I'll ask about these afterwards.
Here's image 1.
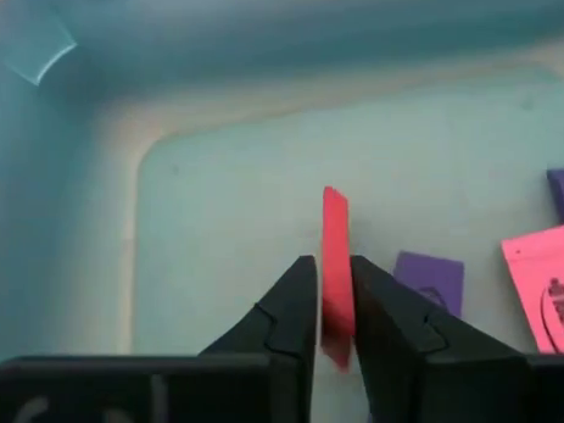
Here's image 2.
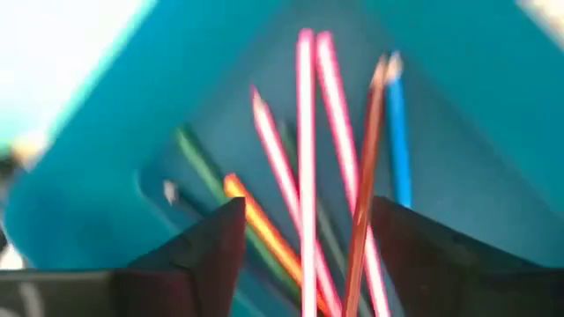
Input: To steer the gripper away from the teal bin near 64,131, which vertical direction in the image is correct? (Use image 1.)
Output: Down.
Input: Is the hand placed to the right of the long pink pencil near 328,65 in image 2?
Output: No.
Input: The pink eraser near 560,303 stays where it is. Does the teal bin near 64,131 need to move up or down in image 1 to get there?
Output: Down.
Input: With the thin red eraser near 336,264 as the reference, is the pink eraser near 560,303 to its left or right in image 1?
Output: Right.
